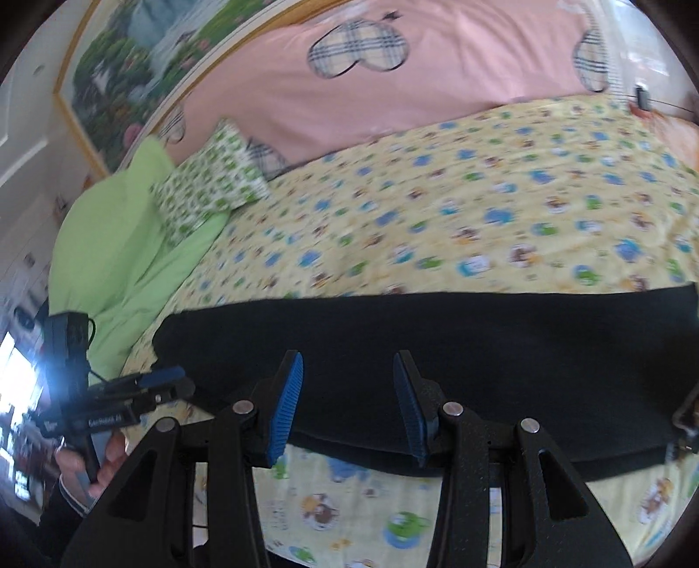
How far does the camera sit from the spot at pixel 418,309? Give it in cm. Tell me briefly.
19.8 cm, roughly.
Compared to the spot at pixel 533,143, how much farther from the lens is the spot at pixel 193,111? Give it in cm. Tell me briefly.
Around 23.5 cm deeper.
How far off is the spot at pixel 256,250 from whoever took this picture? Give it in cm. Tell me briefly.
It's 50.4 cm away.
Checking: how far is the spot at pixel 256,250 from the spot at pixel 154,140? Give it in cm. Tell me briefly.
roughly 64.6 cm
